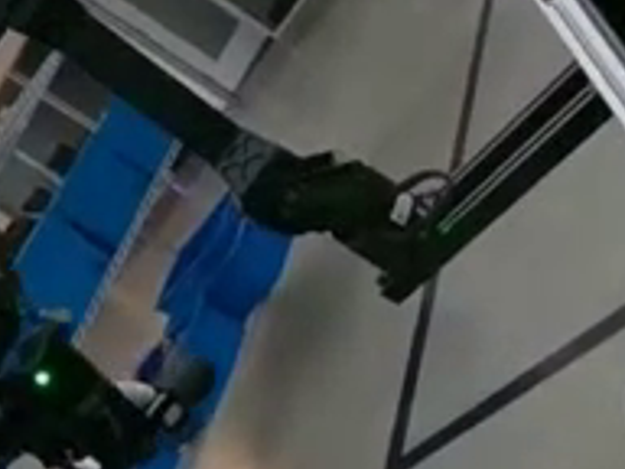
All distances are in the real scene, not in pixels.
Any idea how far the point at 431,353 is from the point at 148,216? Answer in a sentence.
The distance of the point at 431,353 from the point at 148,216 is about 1.34 metres.
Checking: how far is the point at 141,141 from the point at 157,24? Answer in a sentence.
Between the point at 141,141 and the point at 157,24, the distance is 1.55 metres.
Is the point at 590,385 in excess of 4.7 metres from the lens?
nope
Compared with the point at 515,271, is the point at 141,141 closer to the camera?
nope
